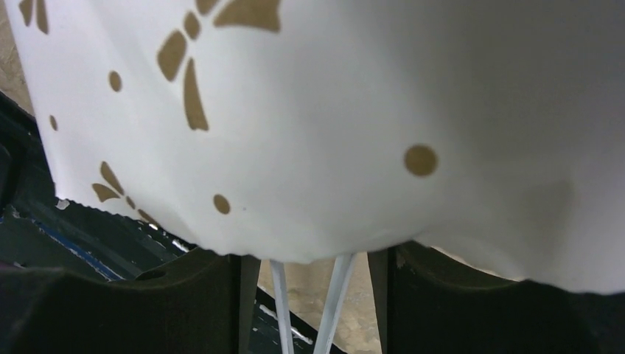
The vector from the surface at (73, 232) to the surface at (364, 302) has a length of 8.0 inches.
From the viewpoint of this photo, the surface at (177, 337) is 2.4 inches away.
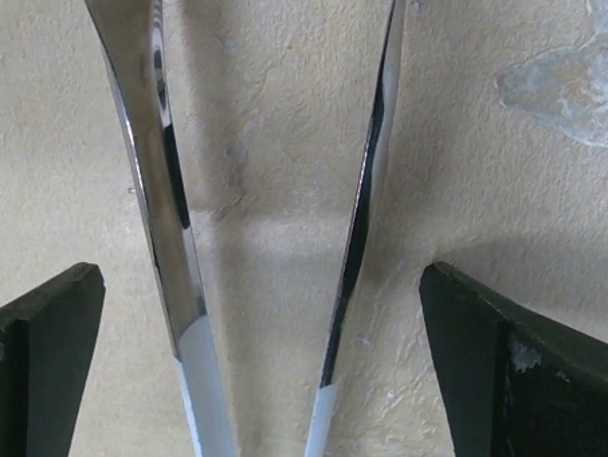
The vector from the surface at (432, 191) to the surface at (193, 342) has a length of 3.0 inches.
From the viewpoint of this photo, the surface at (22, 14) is 5.9 inches away.
